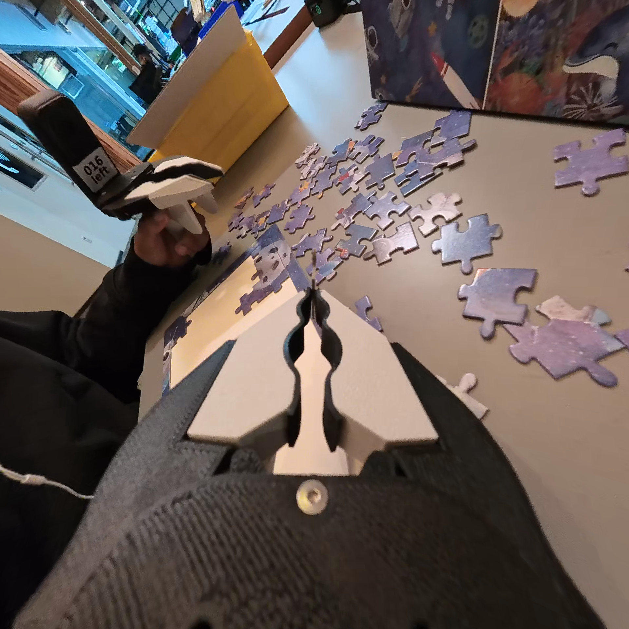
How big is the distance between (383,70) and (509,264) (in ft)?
0.821

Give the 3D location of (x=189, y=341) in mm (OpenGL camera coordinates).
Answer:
(-150, -32, -317)

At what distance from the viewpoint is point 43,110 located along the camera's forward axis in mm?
235

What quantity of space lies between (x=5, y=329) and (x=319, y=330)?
46.2 centimetres

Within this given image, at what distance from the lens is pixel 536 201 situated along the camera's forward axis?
5.98 inches

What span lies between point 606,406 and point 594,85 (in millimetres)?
167

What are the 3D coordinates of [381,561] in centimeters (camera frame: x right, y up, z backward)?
(1.1, -4.0, -4.2)

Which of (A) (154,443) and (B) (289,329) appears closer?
(A) (154,443)

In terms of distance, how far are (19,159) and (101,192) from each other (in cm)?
534.7

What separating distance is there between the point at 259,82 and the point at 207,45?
0.100 m

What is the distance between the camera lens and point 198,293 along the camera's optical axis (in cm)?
35.8

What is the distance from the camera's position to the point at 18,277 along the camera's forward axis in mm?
3246

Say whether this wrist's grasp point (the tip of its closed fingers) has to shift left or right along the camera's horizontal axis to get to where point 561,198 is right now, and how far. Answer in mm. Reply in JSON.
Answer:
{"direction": "right", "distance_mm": 135}

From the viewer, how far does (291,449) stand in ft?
0.573

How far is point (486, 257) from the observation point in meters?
0.155

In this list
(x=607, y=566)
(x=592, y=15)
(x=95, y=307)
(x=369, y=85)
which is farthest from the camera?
(x=95, y=307)

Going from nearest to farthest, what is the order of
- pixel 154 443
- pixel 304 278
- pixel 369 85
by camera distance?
pixel 154 443 → pixel 304 278 → pixel 369 85

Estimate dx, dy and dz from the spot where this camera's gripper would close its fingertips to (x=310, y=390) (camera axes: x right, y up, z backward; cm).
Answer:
(-0.3, -6.8, -3.3)

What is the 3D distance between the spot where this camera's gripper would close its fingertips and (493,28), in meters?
0.203

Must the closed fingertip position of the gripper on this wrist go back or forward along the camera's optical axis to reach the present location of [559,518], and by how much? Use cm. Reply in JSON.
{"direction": "back", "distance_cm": 5.5}

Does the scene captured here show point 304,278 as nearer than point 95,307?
Yes

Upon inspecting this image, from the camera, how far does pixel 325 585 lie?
40mm

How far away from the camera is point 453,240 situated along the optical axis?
0.170 metres

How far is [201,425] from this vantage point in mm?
67

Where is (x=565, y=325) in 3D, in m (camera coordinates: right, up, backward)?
(0.114, -0.005, -0.120)

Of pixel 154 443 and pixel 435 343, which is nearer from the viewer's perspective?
pixel 154 443

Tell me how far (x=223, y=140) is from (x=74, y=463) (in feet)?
1.655
